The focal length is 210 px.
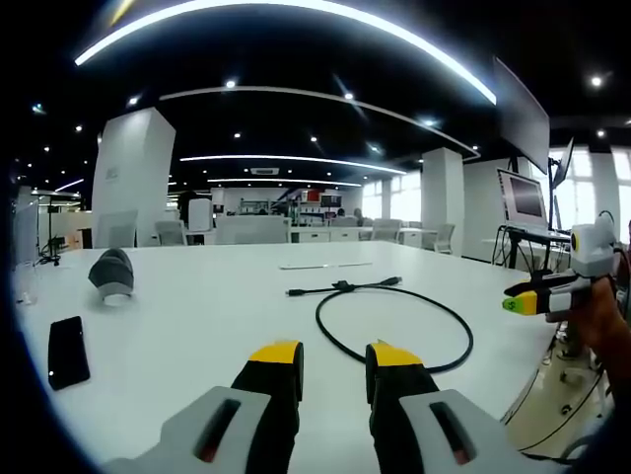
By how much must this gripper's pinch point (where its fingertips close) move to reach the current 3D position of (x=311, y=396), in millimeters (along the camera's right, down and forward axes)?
(-13, 78, 17)

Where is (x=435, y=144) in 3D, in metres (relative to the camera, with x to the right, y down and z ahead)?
(2.522, -2.373, 4.143)

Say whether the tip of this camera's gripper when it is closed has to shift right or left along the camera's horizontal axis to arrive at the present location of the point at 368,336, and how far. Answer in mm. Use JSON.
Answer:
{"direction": "right", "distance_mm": 51}

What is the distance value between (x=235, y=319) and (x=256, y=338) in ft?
0.211

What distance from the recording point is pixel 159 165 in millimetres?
2230

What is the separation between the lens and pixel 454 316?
278 millimetres

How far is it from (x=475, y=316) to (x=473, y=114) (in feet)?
12.900

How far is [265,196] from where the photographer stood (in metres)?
5.737

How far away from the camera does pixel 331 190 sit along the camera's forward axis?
604.6 cm

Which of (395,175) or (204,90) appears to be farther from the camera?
(395,175)

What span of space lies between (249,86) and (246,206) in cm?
398.7

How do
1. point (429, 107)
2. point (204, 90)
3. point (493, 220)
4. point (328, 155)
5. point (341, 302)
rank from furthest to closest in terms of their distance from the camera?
1. point (328, 155)
2. point (493, 220)
3. point (429, 107)
4. point (204, 90)
5. point (341, 302)

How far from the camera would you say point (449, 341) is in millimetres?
212

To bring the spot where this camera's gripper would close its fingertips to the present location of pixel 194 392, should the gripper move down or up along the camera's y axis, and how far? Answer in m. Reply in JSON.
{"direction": "down", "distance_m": 0.079}

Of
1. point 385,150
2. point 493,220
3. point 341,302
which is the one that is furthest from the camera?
point 385,150

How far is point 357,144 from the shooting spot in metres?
4.745

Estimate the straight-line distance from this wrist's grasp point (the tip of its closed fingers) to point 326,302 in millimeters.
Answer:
243

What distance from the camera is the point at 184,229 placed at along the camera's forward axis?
206.8 centimetres

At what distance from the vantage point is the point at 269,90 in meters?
2.162

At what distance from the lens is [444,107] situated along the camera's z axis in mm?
2530

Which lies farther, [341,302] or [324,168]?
[324,168]

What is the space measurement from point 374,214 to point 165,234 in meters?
5.539

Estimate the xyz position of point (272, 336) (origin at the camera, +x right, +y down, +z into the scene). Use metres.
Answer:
(-0.073, 0.117, 0.239)

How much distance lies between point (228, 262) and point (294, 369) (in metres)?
0.662

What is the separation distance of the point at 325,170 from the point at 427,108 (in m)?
3.563

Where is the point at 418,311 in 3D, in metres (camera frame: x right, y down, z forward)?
(0.146, 0.112, 0.311)

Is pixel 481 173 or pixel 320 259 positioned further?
pixel 481 173
